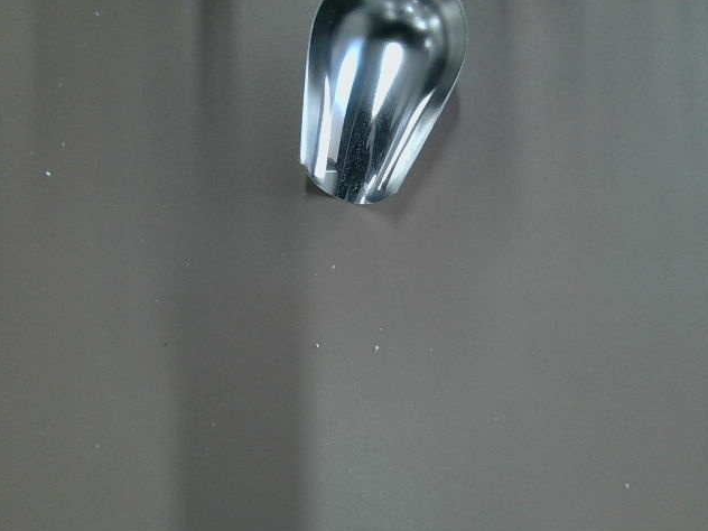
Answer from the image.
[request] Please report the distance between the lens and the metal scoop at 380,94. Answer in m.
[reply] About 0.334 meters.
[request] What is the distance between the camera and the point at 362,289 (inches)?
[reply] About 14.1 inches.
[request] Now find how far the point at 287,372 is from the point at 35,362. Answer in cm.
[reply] About 17.9 centimeters.
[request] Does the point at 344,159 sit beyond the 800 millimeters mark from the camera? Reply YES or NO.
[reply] NO.
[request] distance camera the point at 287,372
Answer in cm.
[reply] About 35.9 centimeters.
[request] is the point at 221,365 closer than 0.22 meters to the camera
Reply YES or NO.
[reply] NO.
